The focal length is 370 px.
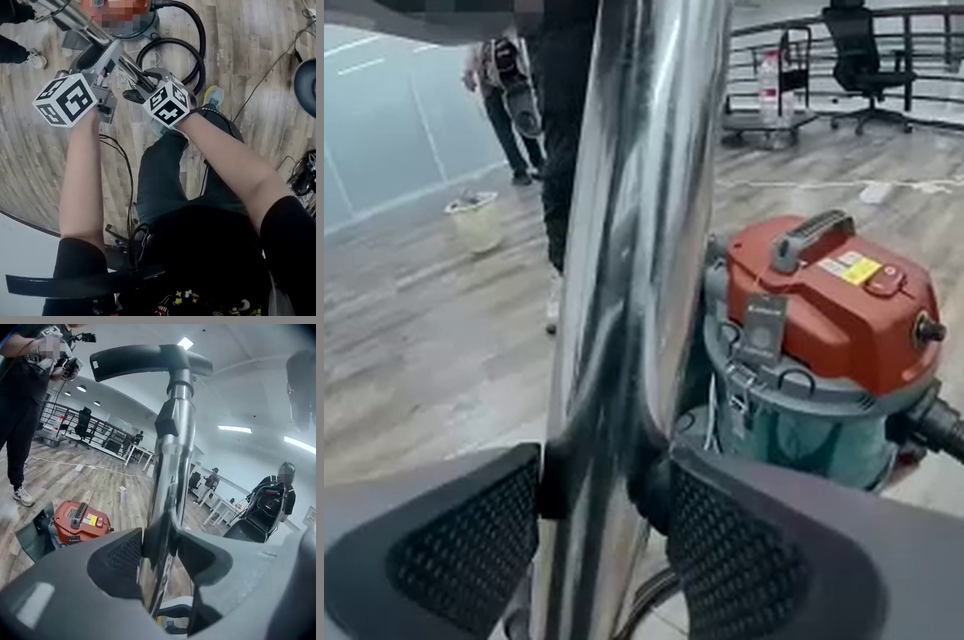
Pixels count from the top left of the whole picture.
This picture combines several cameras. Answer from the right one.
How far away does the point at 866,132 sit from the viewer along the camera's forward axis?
8.164 feet

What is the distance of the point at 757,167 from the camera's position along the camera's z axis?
6.966 feet

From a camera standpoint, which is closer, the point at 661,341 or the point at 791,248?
the point at 661,341

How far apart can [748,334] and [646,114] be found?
37.1 centimetres

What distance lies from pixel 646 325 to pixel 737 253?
406mm

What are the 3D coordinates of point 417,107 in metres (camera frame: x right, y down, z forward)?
(-2.382, -2.207, 3.097)

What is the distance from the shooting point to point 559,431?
10.5 centimetres

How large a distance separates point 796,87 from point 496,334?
2540 mm

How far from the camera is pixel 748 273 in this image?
1.478 ft

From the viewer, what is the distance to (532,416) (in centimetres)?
88.5

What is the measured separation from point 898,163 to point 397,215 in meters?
3.868

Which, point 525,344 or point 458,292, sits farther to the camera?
point 458,292

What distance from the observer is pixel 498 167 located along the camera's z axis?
3.816m

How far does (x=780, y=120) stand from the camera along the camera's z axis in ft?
7.443

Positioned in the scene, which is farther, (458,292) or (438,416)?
(458,292)

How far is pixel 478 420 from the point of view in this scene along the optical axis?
34.80 inches

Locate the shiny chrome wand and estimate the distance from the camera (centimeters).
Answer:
(631, 219), 9.7 centimeters

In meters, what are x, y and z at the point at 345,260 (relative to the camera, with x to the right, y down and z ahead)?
(-2.081, -0.366, 2.106)
